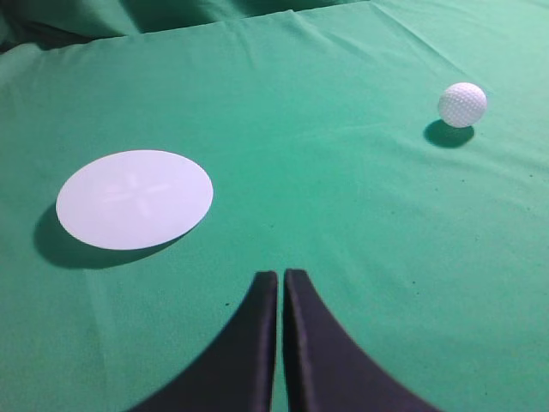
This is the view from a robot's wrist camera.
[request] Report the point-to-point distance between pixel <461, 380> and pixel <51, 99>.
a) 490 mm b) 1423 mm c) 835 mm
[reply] a) 490 mm
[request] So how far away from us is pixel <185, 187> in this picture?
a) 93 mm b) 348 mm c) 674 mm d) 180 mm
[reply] b) 348 mm
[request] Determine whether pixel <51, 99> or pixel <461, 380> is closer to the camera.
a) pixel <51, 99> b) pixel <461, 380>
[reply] b) pixel <461, 380>
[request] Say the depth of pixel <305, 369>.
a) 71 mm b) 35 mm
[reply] a) 71 mm
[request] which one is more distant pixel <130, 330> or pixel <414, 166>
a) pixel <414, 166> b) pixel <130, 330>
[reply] a) pixel <414, 166>
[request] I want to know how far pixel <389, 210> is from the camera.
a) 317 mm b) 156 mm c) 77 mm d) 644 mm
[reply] a) 317 mm
